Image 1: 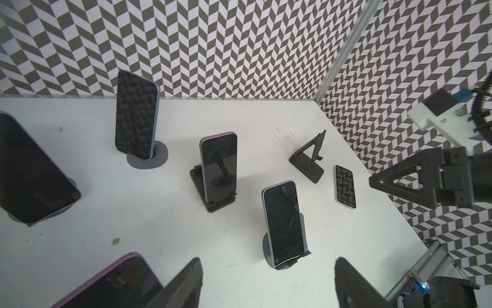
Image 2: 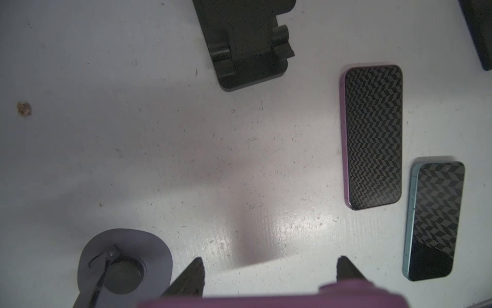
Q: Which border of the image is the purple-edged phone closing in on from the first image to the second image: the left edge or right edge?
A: Right edge
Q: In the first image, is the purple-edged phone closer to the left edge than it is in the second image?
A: Yes
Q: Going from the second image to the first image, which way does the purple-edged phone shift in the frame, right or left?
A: Left
